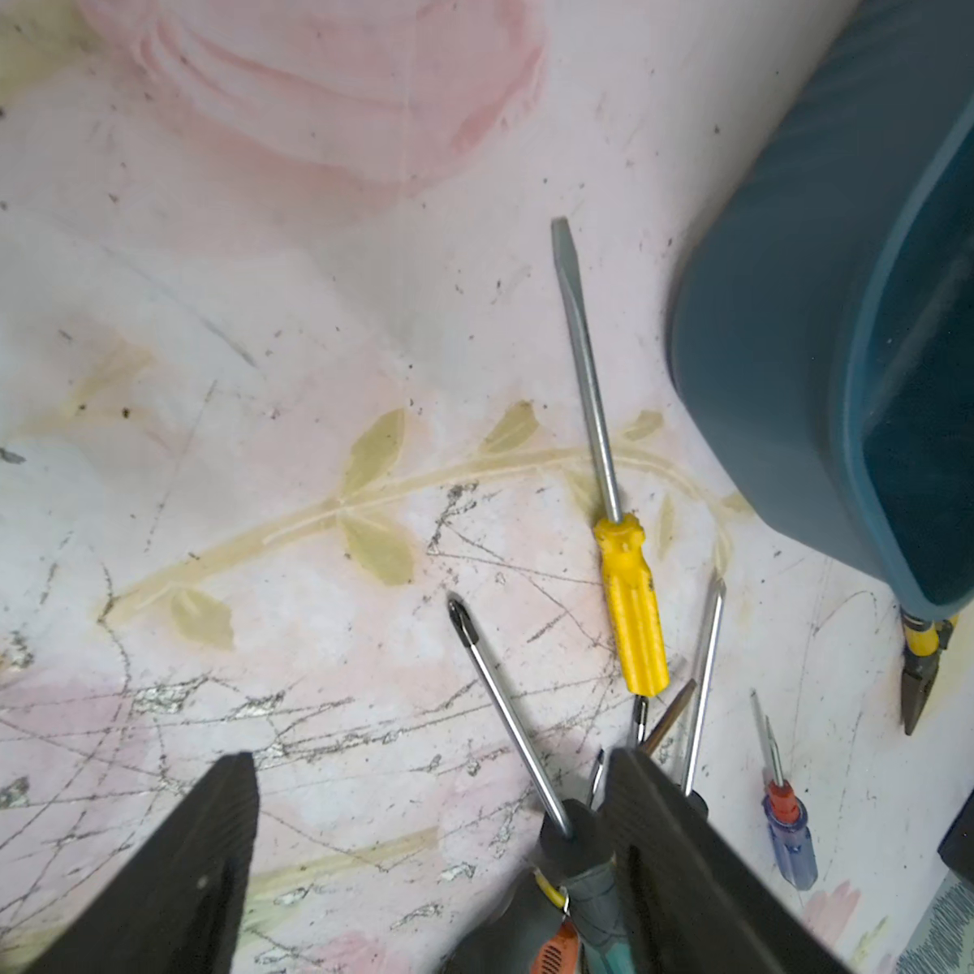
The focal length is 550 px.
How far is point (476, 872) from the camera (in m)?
0.214
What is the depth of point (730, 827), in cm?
30.4
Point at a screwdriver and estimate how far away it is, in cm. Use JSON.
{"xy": [628, 576], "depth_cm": 18.8}
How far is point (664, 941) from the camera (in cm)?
7.9
